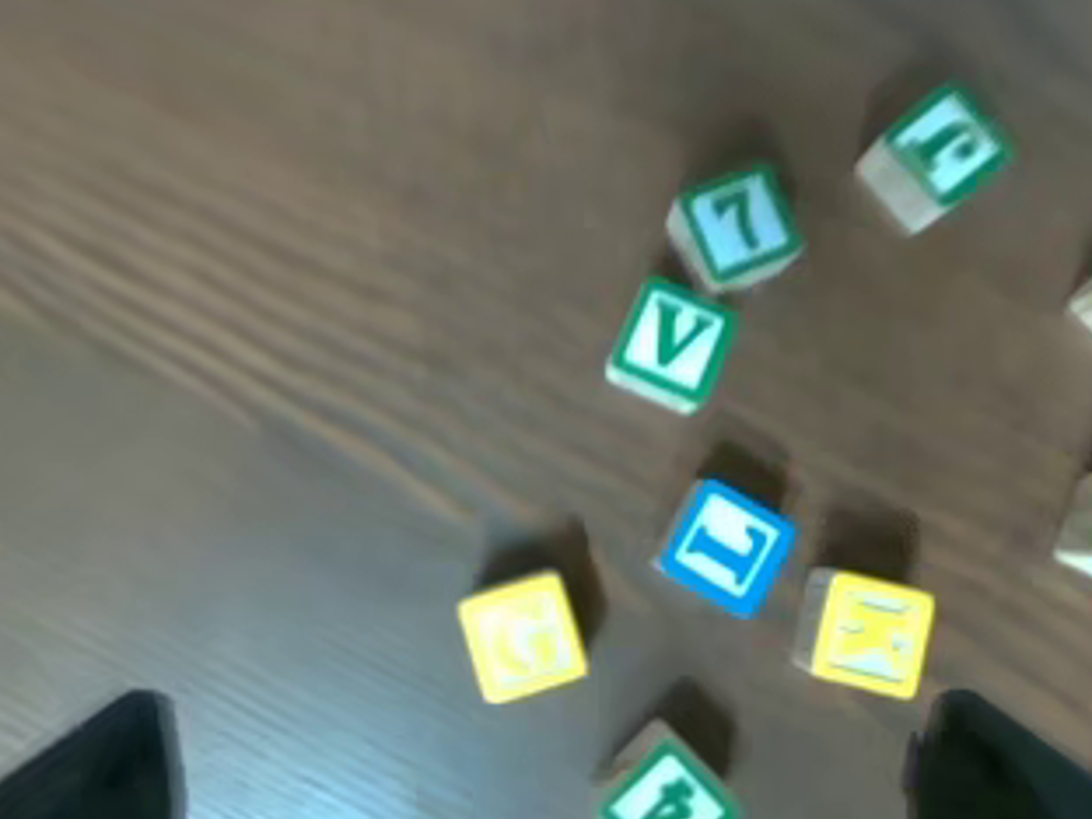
> Would you mind estimating how wide the yellow cube @ x=516, y=617 is? In cm, please.
It's about 3.1 cm across.
> Before I pick it up, is the blue cube @ x=726, y=547 wider than 5 cm? (Y/N)
N
> How far is the blue cube @ x=726, y=547 to the yellow cube @ x=516, y=617? In cm, please.
Best guess: 6.3 cm.
